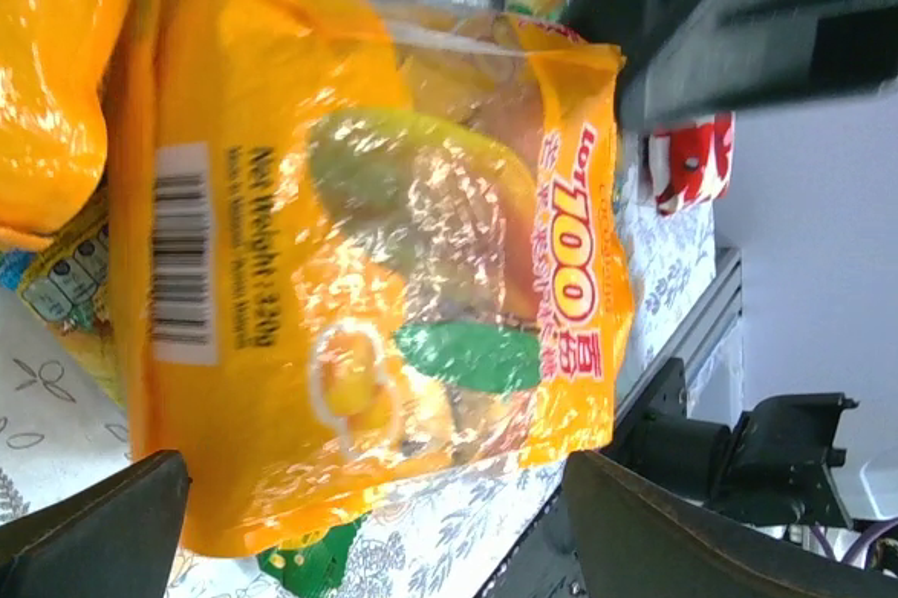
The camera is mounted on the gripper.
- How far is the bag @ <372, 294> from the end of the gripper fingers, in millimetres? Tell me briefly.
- Straight-line range from the fingertips to the bag @ <372, 294>: 37 millimetres.
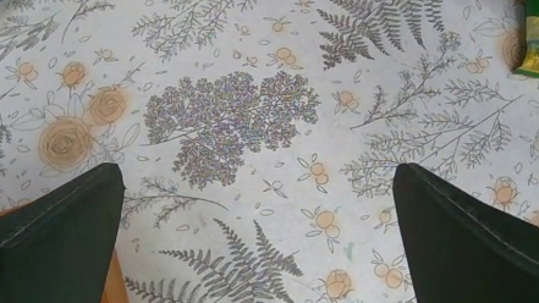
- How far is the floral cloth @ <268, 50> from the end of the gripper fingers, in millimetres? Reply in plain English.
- Straight-line range from the fingertips to the floral cloth @ <268, 50>: 274 millimetres.
